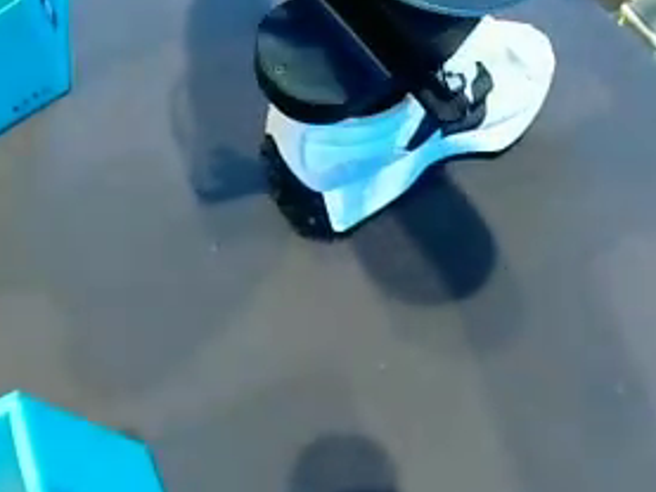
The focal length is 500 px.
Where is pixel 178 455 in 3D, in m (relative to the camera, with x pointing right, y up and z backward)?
(-0.102, -0.133, -0.300)

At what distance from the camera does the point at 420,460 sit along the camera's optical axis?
28.9cm

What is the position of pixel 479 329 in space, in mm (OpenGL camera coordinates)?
(104, -56, -331)

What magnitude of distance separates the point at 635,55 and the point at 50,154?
654mm

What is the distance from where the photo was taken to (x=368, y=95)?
240mm

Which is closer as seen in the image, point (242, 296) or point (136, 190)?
point (242, 296)

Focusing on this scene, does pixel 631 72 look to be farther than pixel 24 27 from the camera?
Yes

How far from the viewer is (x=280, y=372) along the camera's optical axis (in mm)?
325

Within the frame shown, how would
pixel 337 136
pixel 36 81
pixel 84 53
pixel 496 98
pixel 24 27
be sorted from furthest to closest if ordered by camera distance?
pixel 84 53 → pixel 36 81 → pixel 24 27 → pixel 496 98 → pixel 337 136

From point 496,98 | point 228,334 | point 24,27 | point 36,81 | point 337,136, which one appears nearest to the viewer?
point 337,136

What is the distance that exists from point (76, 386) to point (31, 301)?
0.313 feet

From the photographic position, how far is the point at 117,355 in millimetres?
339

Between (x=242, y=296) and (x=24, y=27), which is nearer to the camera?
(x=242, y=296)

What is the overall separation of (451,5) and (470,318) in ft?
0.719

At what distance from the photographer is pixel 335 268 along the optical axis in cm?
36.1

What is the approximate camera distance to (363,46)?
0.230 m

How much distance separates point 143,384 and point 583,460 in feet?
1.015

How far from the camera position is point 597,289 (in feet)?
1.123

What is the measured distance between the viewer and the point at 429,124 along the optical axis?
1.118ft

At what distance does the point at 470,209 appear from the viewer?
38.2 cm

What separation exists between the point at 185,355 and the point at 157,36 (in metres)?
0.398

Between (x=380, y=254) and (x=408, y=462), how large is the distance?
150 mm

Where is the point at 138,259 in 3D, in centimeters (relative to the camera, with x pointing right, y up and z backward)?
(-15.0, -0.5, -37.9)
